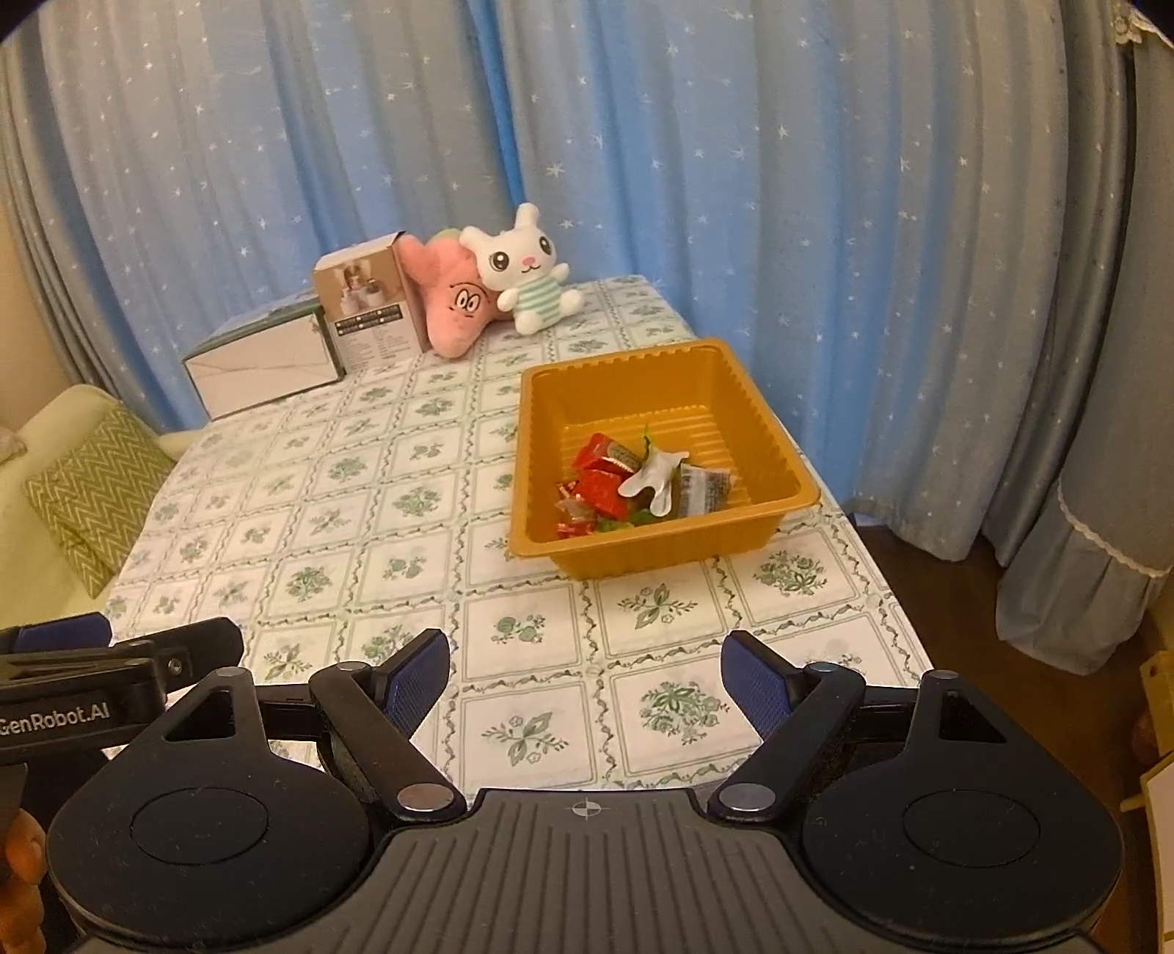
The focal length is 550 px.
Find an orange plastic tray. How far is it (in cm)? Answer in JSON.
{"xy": [690, 392], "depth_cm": 56.6}
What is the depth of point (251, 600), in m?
0.457
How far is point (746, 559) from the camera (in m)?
0.405
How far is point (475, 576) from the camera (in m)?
0.439
